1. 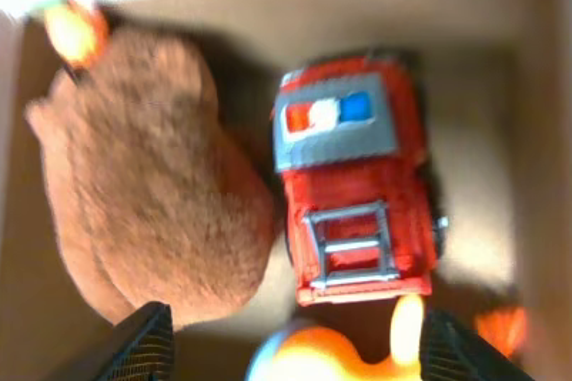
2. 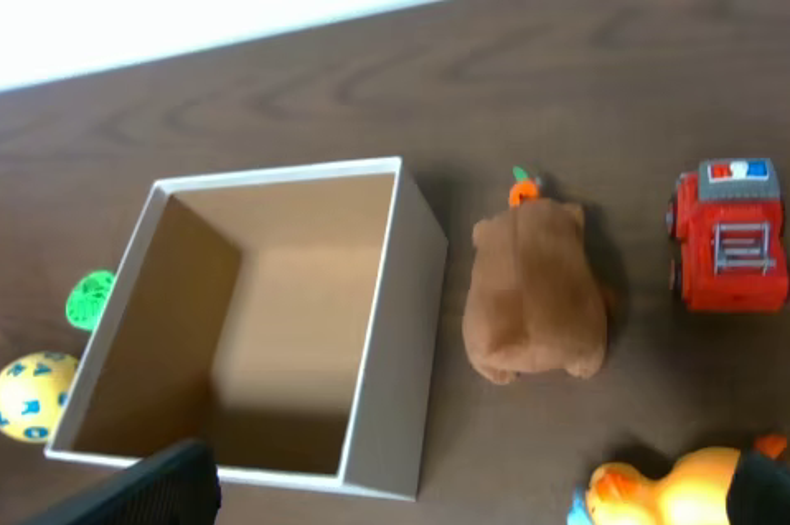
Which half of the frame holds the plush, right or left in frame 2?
right
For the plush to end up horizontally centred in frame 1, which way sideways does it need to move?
right
